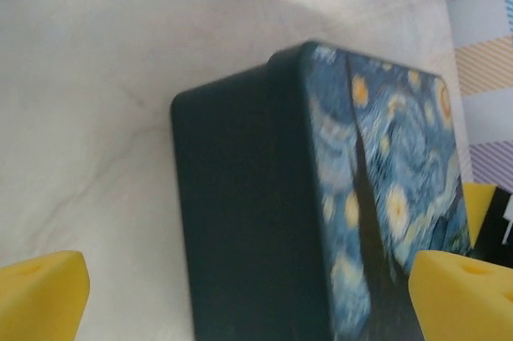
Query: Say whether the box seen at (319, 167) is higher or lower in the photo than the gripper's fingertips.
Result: In the photo, the box seen at (319, 167) appears higher than the gripper's fingertips.
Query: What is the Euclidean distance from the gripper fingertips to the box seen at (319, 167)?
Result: Close to 39mm.
